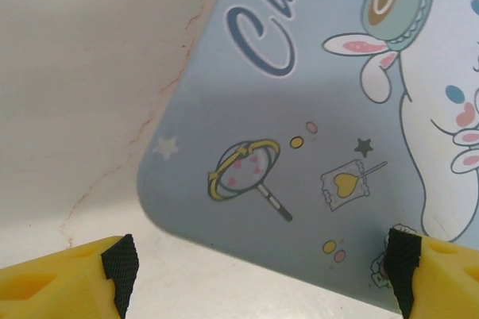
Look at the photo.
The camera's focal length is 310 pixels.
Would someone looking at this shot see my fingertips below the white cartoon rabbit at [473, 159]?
yes
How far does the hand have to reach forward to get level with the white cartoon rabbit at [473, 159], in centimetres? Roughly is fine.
4 centimetres
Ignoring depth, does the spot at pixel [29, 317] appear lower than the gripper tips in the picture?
yes
